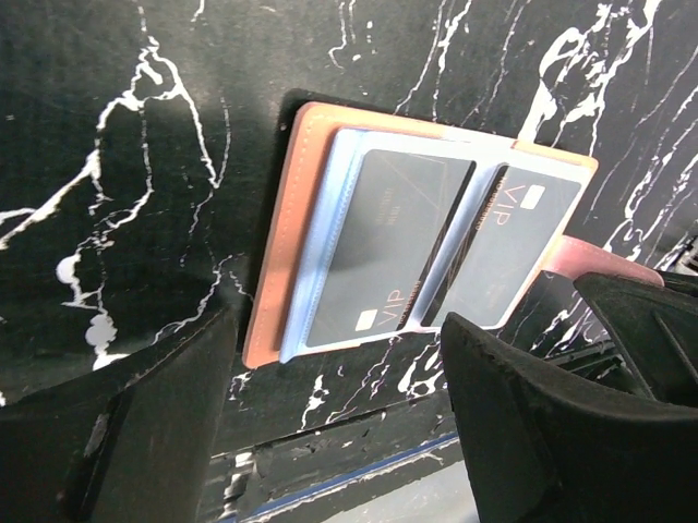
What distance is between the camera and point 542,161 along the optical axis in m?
0.176

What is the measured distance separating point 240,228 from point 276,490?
195mm

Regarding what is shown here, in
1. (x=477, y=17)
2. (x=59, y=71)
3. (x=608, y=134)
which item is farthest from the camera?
(x=608, y=134)

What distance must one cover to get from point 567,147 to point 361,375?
0.152m

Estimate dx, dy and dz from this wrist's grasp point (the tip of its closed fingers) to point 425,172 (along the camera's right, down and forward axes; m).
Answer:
(0.032, -0.051, 0.001)

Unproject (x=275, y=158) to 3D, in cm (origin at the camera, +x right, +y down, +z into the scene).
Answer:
(-2.0, -3.2, 13.0)

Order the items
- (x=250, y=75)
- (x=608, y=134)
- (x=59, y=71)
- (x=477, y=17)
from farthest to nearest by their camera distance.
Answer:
1. (x=608, y=134)
2. (x=477, y=17)
3. (x=250, y=75)
4. (x=59, y=71)

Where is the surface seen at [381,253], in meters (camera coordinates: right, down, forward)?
(0.015, -0.004, 0.163)

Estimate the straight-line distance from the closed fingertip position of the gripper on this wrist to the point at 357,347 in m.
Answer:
0.066

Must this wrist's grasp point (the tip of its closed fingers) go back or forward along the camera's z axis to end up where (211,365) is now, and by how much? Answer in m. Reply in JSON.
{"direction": "back", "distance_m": 0.025}

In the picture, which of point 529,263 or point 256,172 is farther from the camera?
point 529,263

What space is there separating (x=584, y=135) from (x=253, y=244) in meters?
0.166

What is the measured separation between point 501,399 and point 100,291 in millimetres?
115

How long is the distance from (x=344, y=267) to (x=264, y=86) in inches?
2.71

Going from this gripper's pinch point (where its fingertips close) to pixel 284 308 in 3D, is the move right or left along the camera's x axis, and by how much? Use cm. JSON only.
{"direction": "left", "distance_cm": 1.9}

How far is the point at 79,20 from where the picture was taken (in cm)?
9.0

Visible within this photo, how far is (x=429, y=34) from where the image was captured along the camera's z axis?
13.1 centimetres

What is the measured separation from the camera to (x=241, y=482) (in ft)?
0.780

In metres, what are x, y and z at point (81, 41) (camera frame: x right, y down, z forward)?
(-0.056, -0.048, 0.092)

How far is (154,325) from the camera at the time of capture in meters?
0.144

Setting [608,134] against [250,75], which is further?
[608,134]

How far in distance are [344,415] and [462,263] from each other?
11.6 centimetres

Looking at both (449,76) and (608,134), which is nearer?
(449,76)

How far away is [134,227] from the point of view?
12.1 centimetres

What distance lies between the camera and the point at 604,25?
0.166 meters

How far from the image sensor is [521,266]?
21.3cm

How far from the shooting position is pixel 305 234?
0.144 meters
